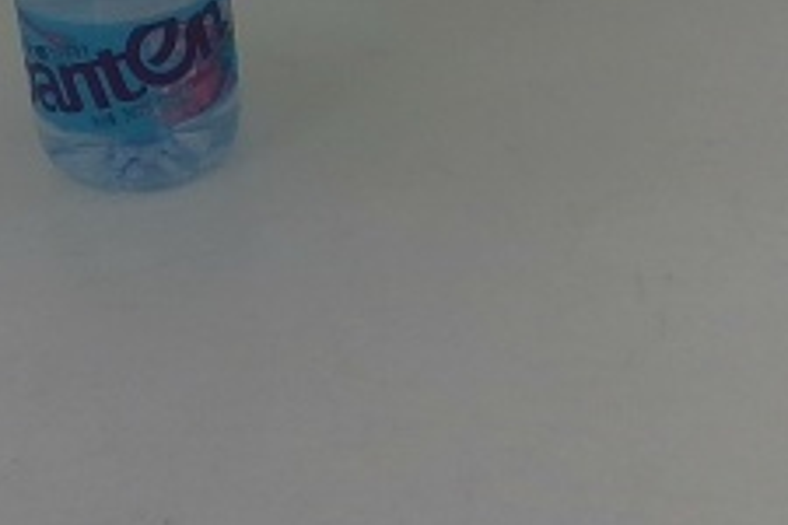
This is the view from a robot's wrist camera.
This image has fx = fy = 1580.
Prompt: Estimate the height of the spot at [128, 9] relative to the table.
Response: 6.5 cm

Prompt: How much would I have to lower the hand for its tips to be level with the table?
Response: 17.6 cm

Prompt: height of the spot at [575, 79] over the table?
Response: 0.0 cm

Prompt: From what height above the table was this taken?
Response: 25.6 cm

